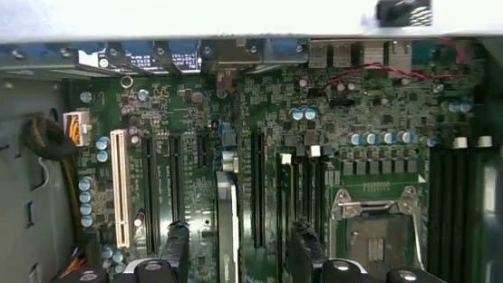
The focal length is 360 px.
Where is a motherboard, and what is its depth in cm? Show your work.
Position in the image: (208, 161)
Endpoints: (81, 207), (431, 172)
Span in pixels = sqrt((431 - 81)^2 + (207 - 172)^2) = 352 px
Real span: about 27.4 cm
Depth = focal length * real span / span in pixels = 360 * 27.4 / 352 = 28.0 cm
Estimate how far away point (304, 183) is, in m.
0.28
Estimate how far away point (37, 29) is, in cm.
11.3
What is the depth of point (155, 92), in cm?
26.4
